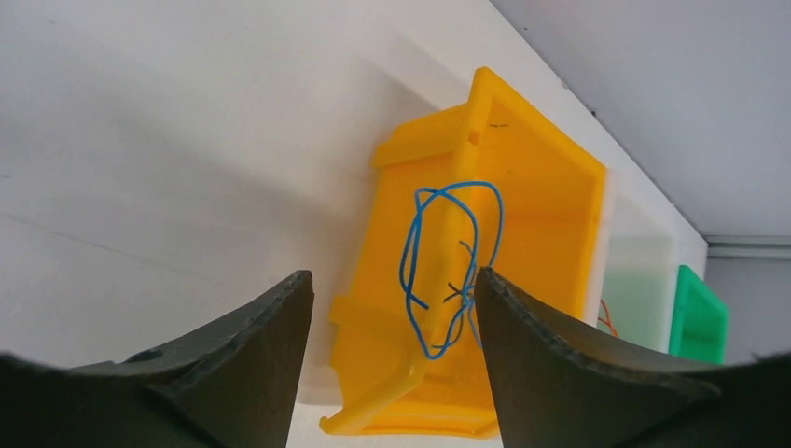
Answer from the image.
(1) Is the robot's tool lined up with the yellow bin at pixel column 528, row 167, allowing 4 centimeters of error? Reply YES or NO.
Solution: NO
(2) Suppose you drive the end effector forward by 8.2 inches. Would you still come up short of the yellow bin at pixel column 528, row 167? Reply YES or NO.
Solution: NO
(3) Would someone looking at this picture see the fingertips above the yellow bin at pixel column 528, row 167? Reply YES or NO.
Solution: NO
